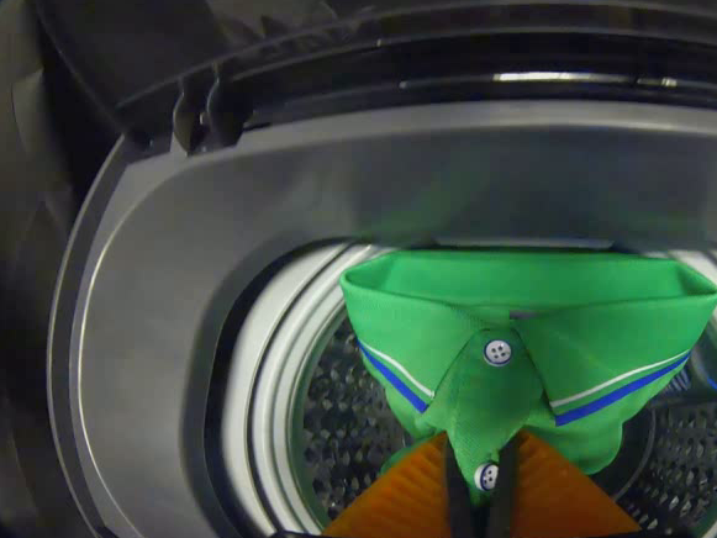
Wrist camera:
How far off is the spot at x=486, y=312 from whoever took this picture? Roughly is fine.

approximately 0.11 metres

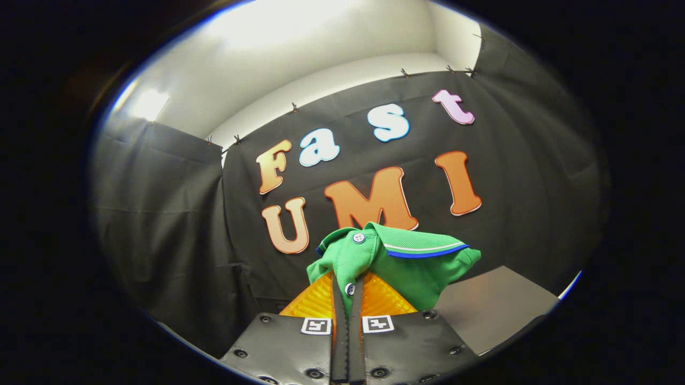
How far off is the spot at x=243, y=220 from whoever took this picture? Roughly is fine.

approximately 1.00 metres

